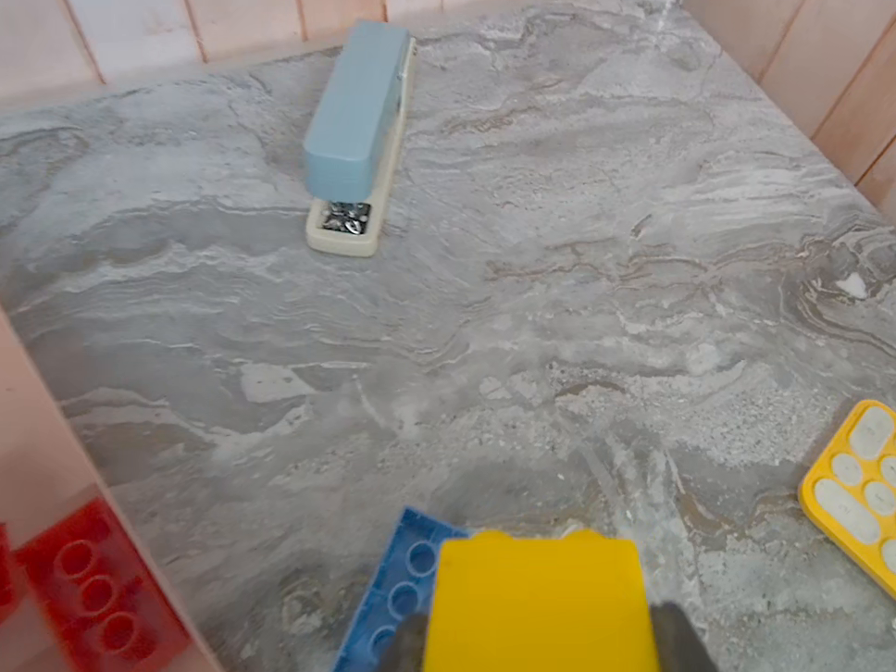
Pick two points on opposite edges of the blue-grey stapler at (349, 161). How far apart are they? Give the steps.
True size ≈ 13.9 cm
Endpoints: (331, 252), (377, 22)
Size in the image = √((377 - 331)² + (252 - 22)²) = 235 px
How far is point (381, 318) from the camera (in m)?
0.337
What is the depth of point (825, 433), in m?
0.349
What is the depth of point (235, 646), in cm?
24.7
